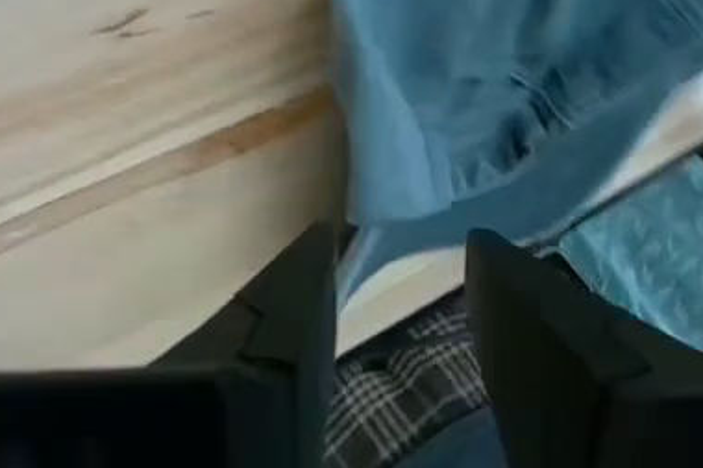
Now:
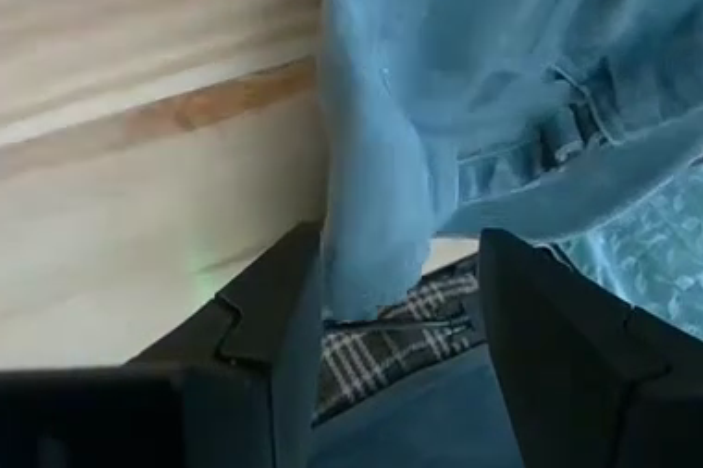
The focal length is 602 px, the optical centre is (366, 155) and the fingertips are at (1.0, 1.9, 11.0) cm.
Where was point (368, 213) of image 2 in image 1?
[386, 197]
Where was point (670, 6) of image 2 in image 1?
[593, 15]
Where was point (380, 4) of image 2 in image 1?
[372, 17]
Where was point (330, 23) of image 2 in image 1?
[340, 33]
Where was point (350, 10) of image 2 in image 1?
[353, 20]
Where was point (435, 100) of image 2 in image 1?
[422, 103]
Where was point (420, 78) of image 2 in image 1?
[409, 81]
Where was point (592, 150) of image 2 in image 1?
[555, 138]
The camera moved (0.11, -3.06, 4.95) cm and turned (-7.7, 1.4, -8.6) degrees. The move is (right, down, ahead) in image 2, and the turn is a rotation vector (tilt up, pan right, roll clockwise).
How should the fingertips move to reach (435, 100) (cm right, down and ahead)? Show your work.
Match in image 1: (422, 103)
Lens distortion: small
Corrected for the turn = (422, 103) rotated by (7.7, -1.4, 8.6) degrees = (422, 29)
Disparity in y = 29 - 100 = -71 px
Pixels from centre = 29 - 155 = -126 px
Depth = (focal length * move down - pixels from centre * move ahead) / disparity = (602 * (-3.06) - (-126) * 4.95) / (-71) = (-1842.12 - (-623.7)) / (-71) = -1218.42 / (-71) = 17.2 cm
Right of the camera = (x - centre x) * depth / focal length = (435 - 366) * 17.2 / 602 = 2.0 cm
Down from the camera = (y - centre y) * depth / focal length = (100 - 155) * 17.2 / 602 = -1.6 cm
Offset = (right, down, depth) - fingertips = (2.0, -1.6, 17.2) - (1.0, 1.9, 11.0) = (1.0, -3.5, 6.2) cm
Between the fingers? no
